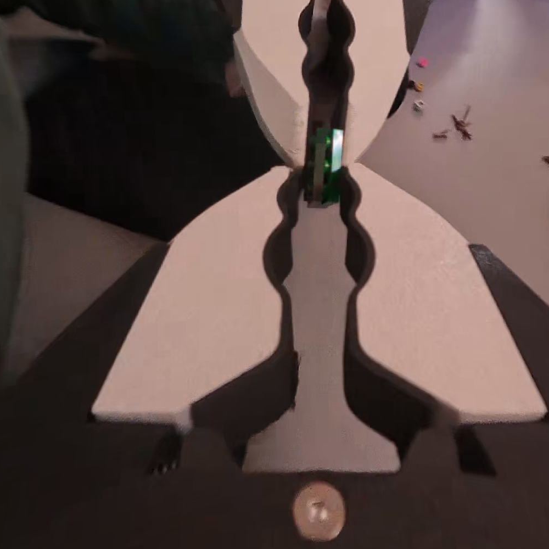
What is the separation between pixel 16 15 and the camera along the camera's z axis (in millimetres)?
370

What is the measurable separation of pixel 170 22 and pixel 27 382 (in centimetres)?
29.6

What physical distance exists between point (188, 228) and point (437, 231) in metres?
0.056

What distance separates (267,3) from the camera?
0.493 feet

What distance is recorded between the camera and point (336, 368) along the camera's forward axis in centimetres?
23.1

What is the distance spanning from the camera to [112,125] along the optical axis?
272mm

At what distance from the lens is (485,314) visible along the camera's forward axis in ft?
0.255

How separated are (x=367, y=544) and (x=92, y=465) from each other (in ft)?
0.118

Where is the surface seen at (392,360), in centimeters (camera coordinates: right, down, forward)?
(1.9, 1.3, 7.2)

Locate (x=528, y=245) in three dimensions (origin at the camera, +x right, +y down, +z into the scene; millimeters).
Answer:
(170, -22, 279)

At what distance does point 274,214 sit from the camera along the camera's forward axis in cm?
10.4

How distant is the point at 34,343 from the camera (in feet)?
0.745

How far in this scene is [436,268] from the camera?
3.41 inches

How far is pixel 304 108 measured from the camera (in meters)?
0.137

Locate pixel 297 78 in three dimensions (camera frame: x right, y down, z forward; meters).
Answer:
(0.008, -0.067, 0.140)
